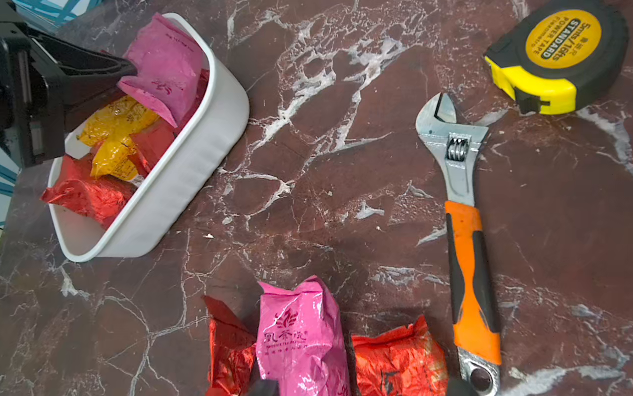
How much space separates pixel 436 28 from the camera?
0.944 ft

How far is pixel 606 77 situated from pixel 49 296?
64.6cm

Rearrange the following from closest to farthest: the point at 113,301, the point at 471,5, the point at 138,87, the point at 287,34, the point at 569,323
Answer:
the point at 569,323 < the point at 471,5 < the point at 138,87 < the point at 287,34 < the point at 113,301

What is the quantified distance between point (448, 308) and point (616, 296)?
3.95 inches

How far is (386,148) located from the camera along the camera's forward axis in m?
0.285

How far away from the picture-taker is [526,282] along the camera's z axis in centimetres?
20.6

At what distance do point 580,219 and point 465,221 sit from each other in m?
0.072

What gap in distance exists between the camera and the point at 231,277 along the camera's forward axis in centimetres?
34.2

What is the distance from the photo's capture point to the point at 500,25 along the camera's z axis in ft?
0.844

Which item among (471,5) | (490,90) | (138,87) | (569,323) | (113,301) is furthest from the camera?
(113,301)

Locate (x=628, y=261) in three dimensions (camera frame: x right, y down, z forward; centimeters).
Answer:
(18.8, 3.5, 18.0)

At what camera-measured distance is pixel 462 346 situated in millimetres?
207

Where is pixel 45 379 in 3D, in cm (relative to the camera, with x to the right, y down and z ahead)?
(-32.9, 21.0, 46.0)

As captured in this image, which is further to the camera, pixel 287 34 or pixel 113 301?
pixel 113 301

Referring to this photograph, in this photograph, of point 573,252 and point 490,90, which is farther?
point 490,90

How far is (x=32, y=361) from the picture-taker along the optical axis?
1.589 feet

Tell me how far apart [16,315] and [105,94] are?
407mm

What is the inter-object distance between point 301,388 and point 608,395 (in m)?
0.185

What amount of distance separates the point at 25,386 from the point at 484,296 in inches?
22.55

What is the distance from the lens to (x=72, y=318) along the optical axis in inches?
18.19

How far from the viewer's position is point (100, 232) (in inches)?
16.45

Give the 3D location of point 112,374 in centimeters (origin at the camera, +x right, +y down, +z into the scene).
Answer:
(-21.8, 18.0, 39.7)

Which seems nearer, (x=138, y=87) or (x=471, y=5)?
(x=471, y=5)
